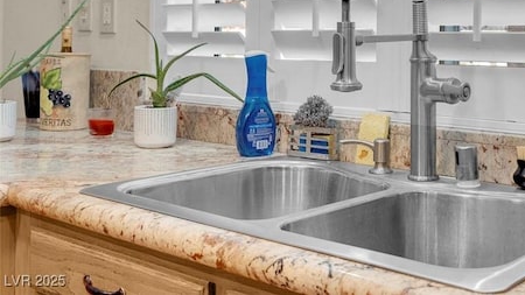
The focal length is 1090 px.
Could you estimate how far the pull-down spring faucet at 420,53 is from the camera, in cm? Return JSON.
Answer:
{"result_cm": 207}
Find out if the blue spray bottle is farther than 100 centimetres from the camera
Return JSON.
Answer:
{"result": true}
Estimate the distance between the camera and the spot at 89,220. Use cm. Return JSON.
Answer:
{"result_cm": 184}
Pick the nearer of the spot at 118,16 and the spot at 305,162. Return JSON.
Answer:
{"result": "spot at 305,162"}
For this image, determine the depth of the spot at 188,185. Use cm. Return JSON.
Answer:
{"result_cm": 212}
